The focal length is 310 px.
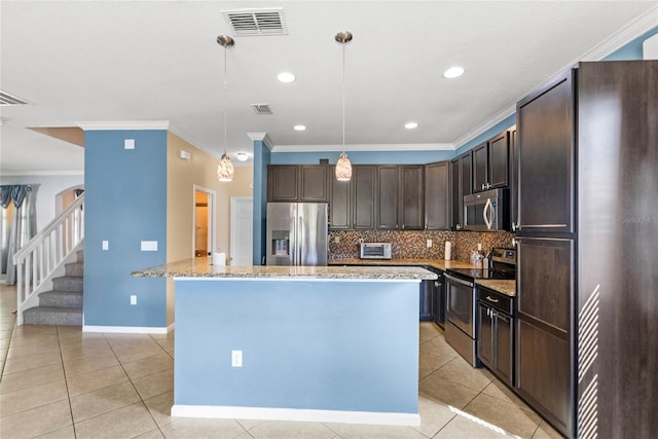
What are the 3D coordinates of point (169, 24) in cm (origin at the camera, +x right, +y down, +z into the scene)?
(-108, -131, 207)

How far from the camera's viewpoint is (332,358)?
2281mm

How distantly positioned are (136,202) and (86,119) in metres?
1.18

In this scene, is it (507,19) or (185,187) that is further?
(185,187)

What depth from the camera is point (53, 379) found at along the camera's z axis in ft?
9.45

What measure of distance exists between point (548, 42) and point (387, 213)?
9.81 ft

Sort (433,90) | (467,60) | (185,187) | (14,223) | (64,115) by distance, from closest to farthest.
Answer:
(467,60), (433,90), (64,115), (185,187), (14,223)

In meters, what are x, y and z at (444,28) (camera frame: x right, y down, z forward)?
(0.79, -1.31, 2.10)

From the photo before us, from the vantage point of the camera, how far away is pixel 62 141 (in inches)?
201

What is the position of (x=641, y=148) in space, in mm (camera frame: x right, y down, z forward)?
(1815, -413, 1789)

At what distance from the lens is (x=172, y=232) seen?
4.26m

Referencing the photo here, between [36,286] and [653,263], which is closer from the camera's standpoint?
[653,263]

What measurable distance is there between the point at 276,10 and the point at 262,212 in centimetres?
300

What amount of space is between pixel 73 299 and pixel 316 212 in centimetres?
393

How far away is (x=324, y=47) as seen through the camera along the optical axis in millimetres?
2328

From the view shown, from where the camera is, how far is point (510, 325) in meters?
2.54

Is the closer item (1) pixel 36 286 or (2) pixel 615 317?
(2) pixel 615 317

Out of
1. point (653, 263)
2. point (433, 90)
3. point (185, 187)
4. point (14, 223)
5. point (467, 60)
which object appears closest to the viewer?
point (653, 263)

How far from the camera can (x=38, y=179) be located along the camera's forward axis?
25.3ft

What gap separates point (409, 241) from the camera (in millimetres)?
5148

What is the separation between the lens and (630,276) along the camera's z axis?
1.79m

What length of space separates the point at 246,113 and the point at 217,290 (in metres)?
2.29

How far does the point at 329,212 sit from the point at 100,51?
10.9ft
